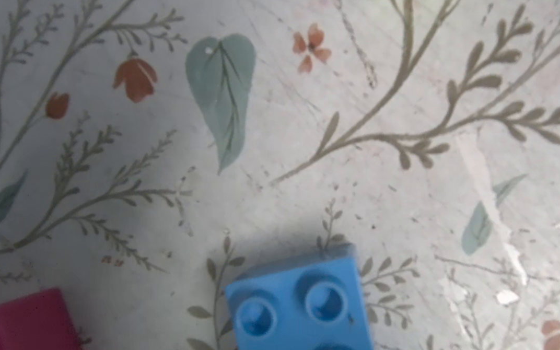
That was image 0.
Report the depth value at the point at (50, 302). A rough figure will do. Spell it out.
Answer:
four inches
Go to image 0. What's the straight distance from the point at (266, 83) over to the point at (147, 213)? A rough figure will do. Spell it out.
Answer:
two inches
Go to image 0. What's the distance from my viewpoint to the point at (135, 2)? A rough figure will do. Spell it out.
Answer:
four inches
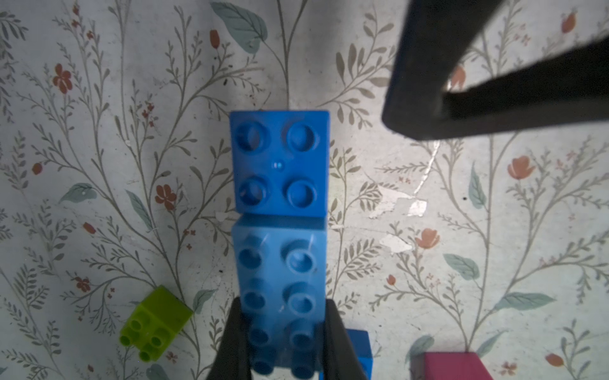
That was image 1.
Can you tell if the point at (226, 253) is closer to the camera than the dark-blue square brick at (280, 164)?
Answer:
no
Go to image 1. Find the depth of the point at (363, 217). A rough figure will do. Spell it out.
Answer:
five inches
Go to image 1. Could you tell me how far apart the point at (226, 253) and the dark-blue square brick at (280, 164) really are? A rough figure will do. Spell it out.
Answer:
four inches
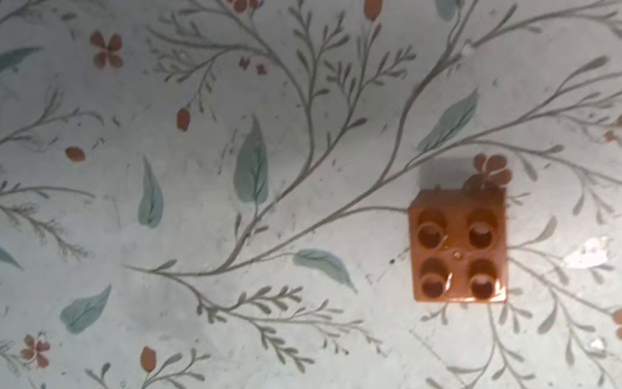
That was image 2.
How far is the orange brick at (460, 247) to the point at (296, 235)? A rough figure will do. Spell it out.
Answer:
three inches
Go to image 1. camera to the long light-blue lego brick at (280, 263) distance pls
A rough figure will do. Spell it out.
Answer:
three inches
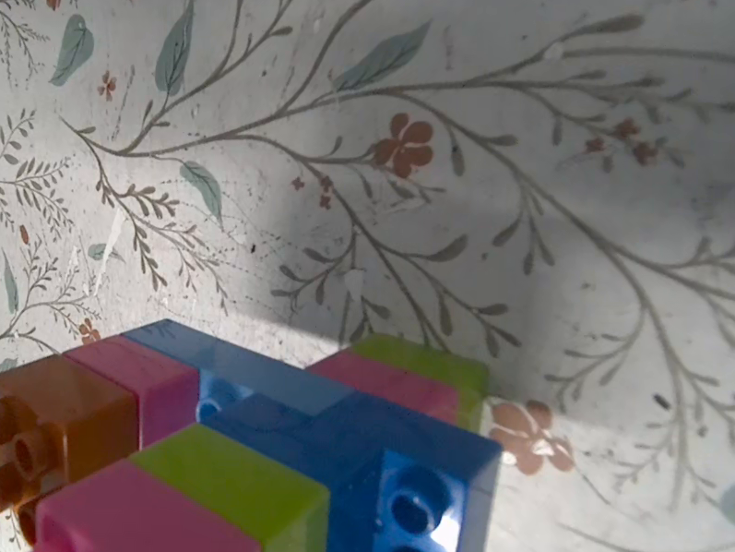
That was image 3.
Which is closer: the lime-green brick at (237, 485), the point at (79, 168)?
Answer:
the lime-green brick at (237, 485)
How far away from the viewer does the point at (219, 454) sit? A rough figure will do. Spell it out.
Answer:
four inches
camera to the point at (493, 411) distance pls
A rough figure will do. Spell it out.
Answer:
seven inches
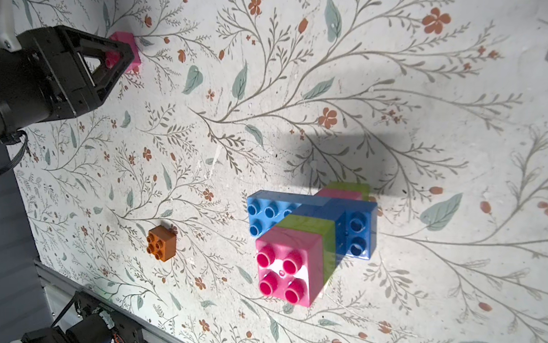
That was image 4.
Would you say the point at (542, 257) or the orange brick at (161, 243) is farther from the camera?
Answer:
the orange brick at (161, 243)
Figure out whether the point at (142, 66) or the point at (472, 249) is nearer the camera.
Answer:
the point at (472, 249)
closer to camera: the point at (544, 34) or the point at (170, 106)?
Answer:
the point at (544, 34)
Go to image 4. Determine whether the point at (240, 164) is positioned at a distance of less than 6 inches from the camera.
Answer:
no
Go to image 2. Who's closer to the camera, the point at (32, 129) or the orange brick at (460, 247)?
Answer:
the orange brick at (460, 247)
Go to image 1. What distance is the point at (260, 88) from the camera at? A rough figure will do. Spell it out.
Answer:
five inches
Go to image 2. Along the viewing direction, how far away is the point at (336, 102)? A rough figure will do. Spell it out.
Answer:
seven inches
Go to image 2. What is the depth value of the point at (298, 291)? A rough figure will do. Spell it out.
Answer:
eight inches
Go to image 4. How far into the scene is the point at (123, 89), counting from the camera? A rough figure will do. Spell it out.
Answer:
fifteen inches
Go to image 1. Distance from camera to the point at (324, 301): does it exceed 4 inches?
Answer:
no
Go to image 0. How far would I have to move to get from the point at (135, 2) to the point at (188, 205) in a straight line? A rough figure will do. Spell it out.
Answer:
two inches
